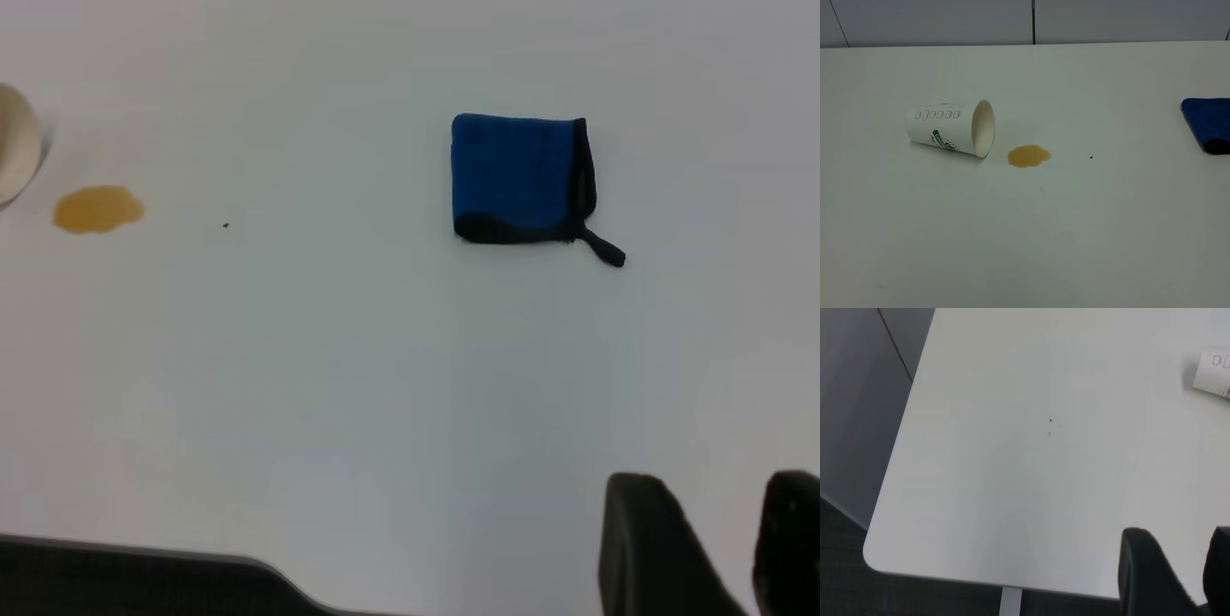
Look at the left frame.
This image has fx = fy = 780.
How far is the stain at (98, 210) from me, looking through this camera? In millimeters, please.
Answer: 595 millimeters.
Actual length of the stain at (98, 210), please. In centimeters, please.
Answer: 6.6 centimeters.
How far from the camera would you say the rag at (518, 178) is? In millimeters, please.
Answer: 598 millimeters.
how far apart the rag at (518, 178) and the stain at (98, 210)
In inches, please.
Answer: 12.6 inches.
